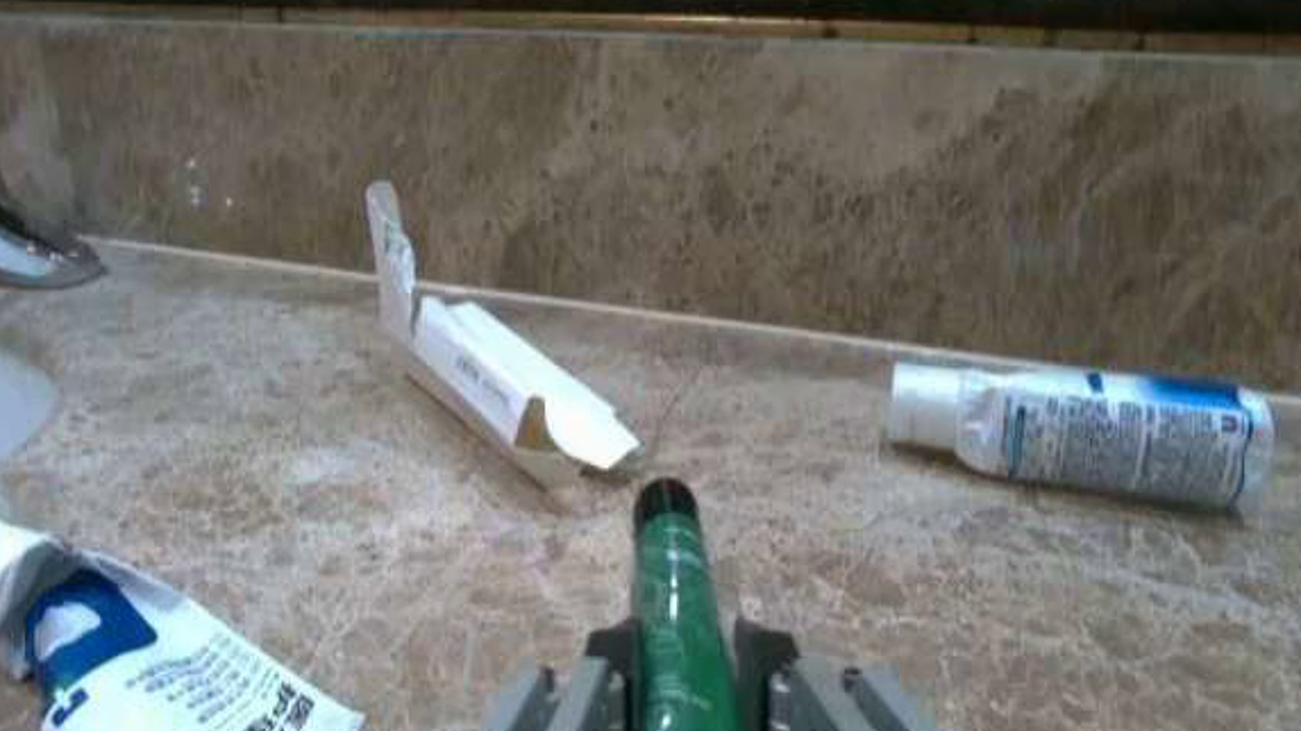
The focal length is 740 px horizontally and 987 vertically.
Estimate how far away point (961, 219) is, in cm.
39.3
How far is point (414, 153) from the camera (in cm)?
47.2
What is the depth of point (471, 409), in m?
0.32
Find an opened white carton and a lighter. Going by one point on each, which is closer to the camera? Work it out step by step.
Opened white carton: pixel (498, 366), depth ≈ 30.5 cm
Lighter: pixel (680, 607), depth ≈ 20.7 cm
Depths: 20.7 < 30.5
Closer to the camera: lighter
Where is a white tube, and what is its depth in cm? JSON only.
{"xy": [148, 723], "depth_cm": 19.5}
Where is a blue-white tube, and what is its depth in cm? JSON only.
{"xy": [1088, 432], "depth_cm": 29.2}
